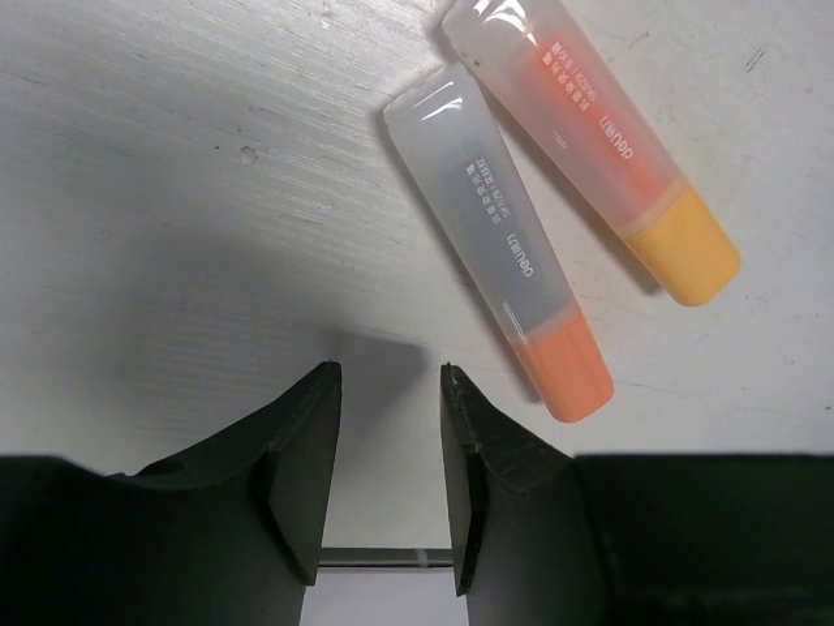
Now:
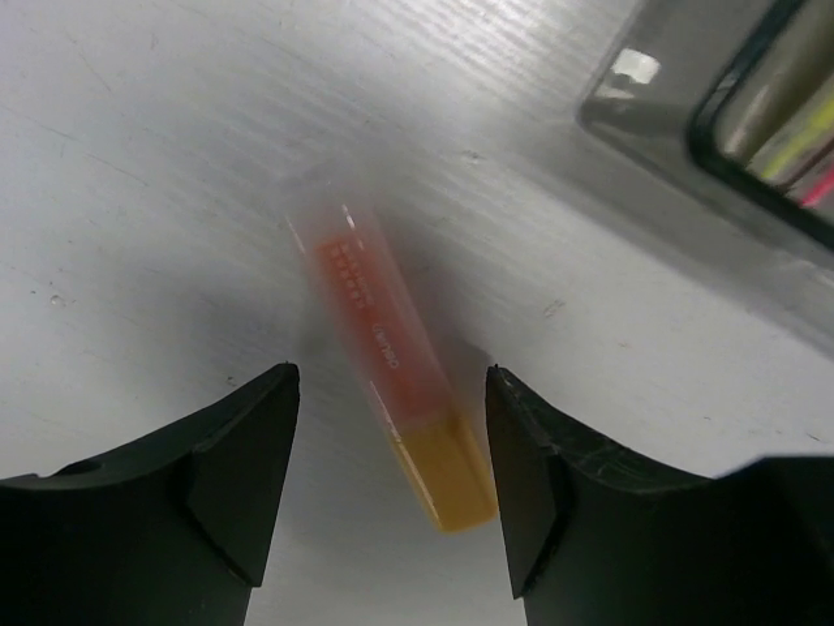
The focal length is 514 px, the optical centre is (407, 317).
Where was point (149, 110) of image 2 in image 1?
out of view
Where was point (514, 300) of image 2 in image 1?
[721, 58]
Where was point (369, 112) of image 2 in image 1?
out of view
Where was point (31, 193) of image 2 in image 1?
[212, 2]
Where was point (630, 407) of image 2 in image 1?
[804, 159]
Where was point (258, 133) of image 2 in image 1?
out of view
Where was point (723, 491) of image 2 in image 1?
on the gripper
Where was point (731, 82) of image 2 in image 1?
out of view
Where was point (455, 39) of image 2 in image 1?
out of view
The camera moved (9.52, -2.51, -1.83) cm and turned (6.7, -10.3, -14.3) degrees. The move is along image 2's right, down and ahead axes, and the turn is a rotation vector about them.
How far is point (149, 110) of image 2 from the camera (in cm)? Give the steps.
Same point in image 1: out of view, so can't triangulate
Depth: about 12.6 cm
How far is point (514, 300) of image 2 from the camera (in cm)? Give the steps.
Same point in image 1: (721, 58)
Lens distortion: small
With the camera's turn undone = (721, 58) rotated by (-6.7, 10.3, 14.3) degrees = (902, 201)
Disparity in x = 902 - 514 = 388 px
Pixels from centre = 902 - 407 = 495 px
Depth = (focal length * move right - pixels from centre * move ahead) / disparity = (514 * 9.52 - 495 * (-1.83)) / 388 = (4893.28 - (-905.85)) / 388 = 5799.13 / 388 = 14.9 cm
